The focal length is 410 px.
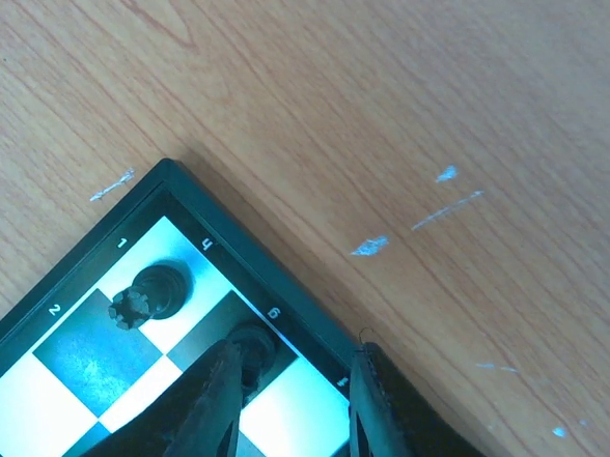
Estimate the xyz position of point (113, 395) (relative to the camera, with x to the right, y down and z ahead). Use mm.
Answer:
(-63, 55, 132)

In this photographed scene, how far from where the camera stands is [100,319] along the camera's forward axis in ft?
0.431

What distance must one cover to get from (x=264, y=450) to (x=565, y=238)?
13.2 centimetres

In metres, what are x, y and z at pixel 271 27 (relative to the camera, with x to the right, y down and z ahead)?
(-0.012, -0.073, 0.145)

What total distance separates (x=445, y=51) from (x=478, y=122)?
0.029 meters

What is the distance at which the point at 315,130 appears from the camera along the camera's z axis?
0.483 feet

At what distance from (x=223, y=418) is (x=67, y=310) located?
80 mm

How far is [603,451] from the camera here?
0.156 meters

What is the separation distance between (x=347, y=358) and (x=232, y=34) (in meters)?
0.120

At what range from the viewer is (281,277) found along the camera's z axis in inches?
5.25

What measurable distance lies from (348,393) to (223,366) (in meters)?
0.069

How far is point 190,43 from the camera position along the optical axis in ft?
0.474

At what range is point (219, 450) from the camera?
8.1 cm

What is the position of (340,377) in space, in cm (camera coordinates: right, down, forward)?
(1.2, 4.9, 13.4)

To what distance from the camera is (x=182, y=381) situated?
7.0 cm

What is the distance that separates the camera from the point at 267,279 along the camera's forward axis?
5.21 inches

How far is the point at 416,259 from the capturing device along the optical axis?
15.1 centimetres

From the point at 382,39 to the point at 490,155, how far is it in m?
0.058
